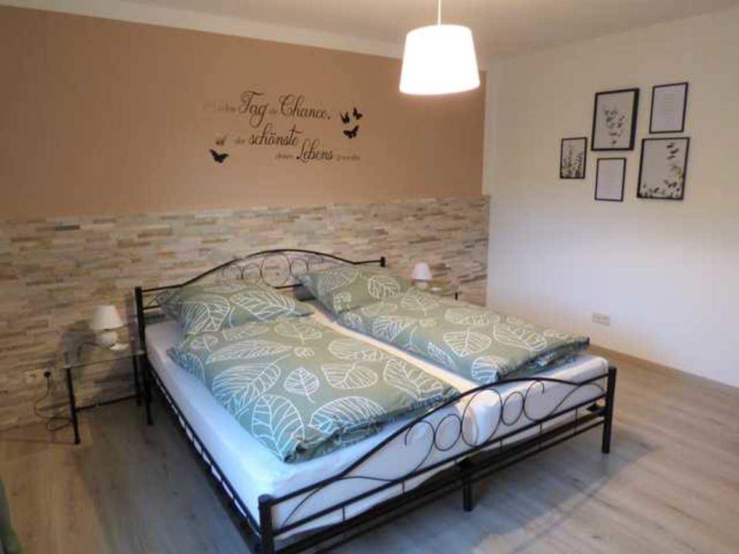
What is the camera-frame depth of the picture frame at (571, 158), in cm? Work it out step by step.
Edge pixels: (574, 137), (572, 179)
True span across the view ≈ 34.1 cm
Span in pixels = √((574 − 572)² + (179 − 137)²) = 42 px
Focal length ≈ 490 px
Distance = focal length × true span ÷ span in pixels = 490 × 34.1 ÷ 42 = 397.8 cm
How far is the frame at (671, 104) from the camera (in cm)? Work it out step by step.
Edge pixels: (668, 83), (668, 133)
True span across the view ≈ 33.9 cm
Span in pixels = 133 − 83 = 50 px
Distance = focal length × true span ÷ span in pixels = 490 × 33.9 ÷ 50 = 332.2 cm
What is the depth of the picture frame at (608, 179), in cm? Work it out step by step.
Edge pixels: (610, 157), (610, 201)
True span across the view ≈ 33.1 cm
Span in pixels = 201 − 157 = 44 px
Distance = focal length × true span ÷ span in pixels = 490 × 33.1 ÷ 44 = 368.6 cm
